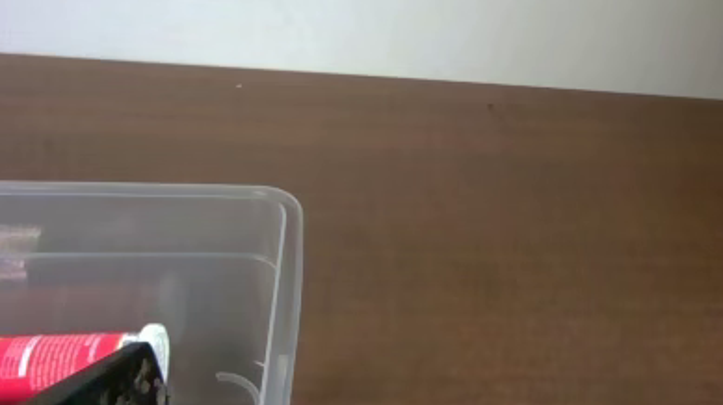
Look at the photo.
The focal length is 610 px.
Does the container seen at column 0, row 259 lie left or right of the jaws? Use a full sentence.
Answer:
In the photo, the container seen at column 0, row 259 is found to the left of the gripper.
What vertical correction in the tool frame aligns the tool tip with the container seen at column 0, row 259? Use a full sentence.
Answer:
The up/down move of the end effector in its own frame that lines it up with the container seen at column 0, row 259 is 8.1cm down.
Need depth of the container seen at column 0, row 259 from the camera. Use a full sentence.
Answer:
The container seen at column 0, row 259 appears at a camera distance of 26.5cm.
